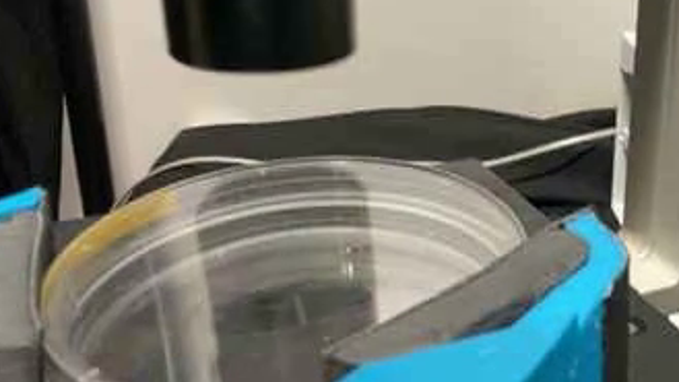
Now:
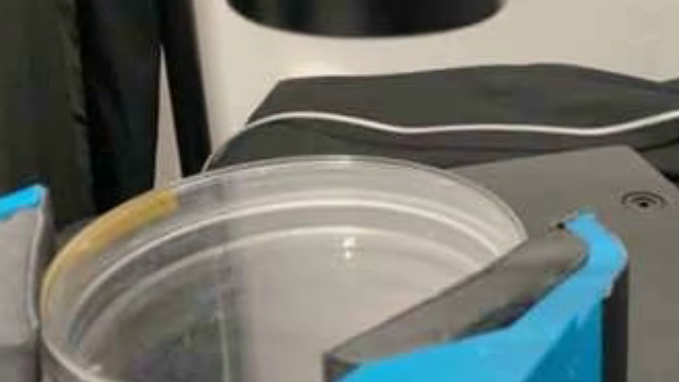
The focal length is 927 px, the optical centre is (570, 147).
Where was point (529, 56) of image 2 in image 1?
[419, 101]
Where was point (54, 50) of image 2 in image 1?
out of view
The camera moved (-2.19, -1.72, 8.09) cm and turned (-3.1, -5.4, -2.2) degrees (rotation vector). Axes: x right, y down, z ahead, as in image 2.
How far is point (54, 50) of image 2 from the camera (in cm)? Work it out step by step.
Match in image 1: out of view, so can't triangulate
Estimated depth ≈ 79.2 cm
